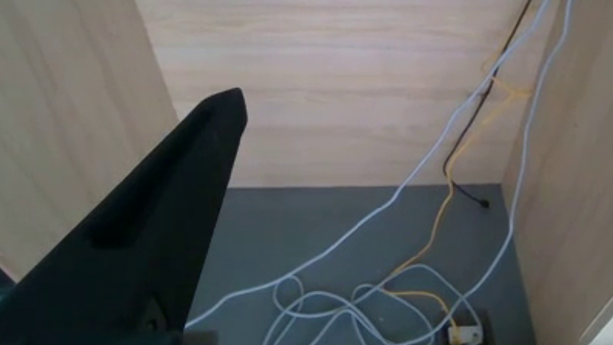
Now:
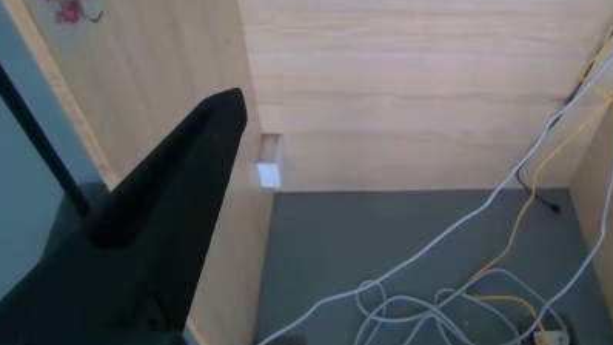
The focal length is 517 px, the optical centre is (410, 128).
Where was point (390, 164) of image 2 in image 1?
[315, 159]
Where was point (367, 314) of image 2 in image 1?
[282, 310]
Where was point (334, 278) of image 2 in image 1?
[254, 271]
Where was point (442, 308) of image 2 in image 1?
[358, 304]
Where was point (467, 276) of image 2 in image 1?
[387, 271]
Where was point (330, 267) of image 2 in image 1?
[250, 260]
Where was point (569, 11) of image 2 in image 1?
[469, 4]
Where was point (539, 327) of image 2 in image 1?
[450, 322]
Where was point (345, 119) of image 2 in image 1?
[261, 113]
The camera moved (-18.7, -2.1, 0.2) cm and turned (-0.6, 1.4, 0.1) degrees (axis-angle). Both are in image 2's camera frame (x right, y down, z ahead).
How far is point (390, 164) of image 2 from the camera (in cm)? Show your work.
Match in image 1: (315, 159)
Lens distortion: small
Corrected for the turn = (315, 159) rotated by (0.6, -1.4, -0.1) degrees = (302, 154)
Shift in x = 302 − 390 = -88 px
Pixels from centre = 302 − 410 = -108 px
Depth = (focal length × move right − pixels from centre × move ahead) ÷ shift = (517 × (-18.7) − (-108) × 0.2) ÷ (-88) = (-9667.9 − (-21.6)) ÷ (-88) = -9646.3 ÷ (-88) = 109.6 cm
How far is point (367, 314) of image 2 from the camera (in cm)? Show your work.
Match in image 1: (282, 310)
Lens distortion: small
Corrected for the turn = (282, 310) rotated by (0.6, -1.4, -0.1) degrees = (269, 305)
Shift in x = 269 − 367 = -98 px
Pixels from centre = 269 − 410 = -141 px
Depth = (focal length × move right − pixels from centre × move ahead) ÷ shift = (517 × (-18.7) − (-141) × 0.2) ÷ (-98) = (-9667.9 − (-28.2)) ÷ (-98) = -9639.7 ÷ (-98) = 98.4 cm
